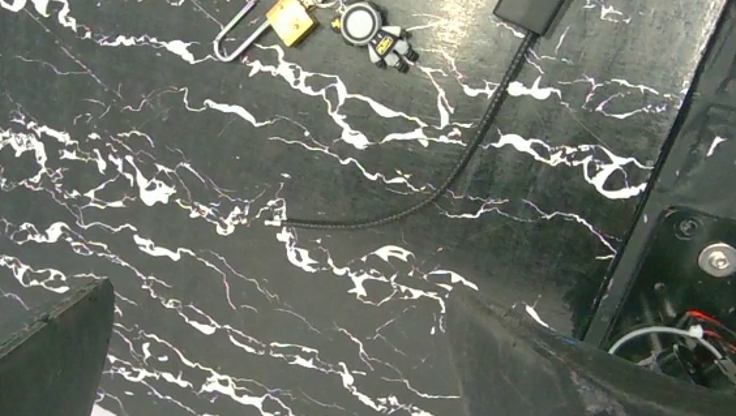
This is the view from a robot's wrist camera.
* **farther from viewpoint the spot at x=157, y=128 vs the small brass padlock near x=295, y=18:** The spot at x=157, y=128.
* **viewer distance to the spot at x=642, y=50:** 35.1 centimetres.
* **depth at the spot at x=603, y=265:** 38.2 centimetres.
* **the spot at x=642, y=50 ↔ the small brass padlock near x=295, y=18 distance:** 21.7 centimetres.
* **depth offset the spot at x=350, y=267 relative to the spot at x=641, y=181:** 7.1 centimetres.
* **measured distance the spot at x=392, y=145 to the spot at x=285, y=46:** 10.8 centimetres.
